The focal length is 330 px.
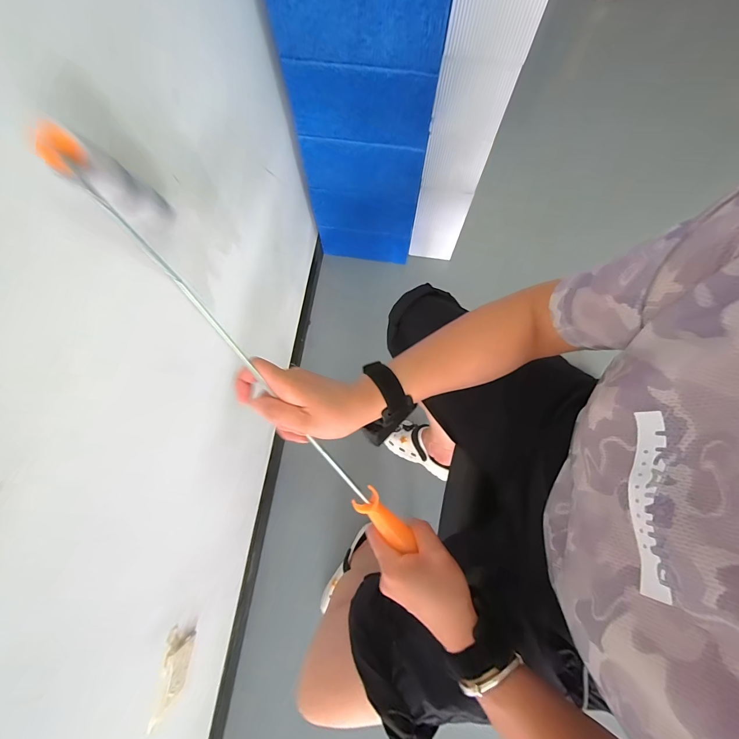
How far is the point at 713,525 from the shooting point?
0.19 metres

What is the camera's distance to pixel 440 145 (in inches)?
31.06

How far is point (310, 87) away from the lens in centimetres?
65.7

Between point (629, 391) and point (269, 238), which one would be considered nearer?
point (629, 391)

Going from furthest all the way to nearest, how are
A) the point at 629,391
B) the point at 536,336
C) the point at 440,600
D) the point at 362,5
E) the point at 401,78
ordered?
the point at 401,78
the point at 362,5
the point at 536,336
the point at 440,600
the point at 629,391

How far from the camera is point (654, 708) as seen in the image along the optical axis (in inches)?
7.30

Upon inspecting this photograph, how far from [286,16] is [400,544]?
81.5 cm

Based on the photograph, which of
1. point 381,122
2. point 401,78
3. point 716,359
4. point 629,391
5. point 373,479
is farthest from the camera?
point 373,479

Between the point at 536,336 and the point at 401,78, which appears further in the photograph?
the point at 401,78

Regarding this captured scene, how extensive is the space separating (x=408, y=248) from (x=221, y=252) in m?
0.69

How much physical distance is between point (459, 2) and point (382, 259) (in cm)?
65.6

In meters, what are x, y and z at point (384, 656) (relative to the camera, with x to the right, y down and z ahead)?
(0.019, 0.357, 0.412)

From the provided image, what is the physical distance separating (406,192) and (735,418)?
2.838 feet

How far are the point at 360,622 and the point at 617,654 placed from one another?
339 millimetres

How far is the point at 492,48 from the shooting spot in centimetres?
59.8

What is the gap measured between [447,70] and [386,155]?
0.629 ft

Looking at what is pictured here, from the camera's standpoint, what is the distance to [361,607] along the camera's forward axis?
0.47m

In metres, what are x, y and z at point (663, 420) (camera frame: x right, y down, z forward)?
(0.207, 0.036, 0.233)

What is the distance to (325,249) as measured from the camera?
1126 mm

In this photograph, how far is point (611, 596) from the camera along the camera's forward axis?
0.23 metres

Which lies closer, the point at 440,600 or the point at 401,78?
the point at 440,600

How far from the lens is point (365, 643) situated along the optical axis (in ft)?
1.42

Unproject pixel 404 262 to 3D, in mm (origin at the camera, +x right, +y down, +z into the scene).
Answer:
(122, -371, 1148)
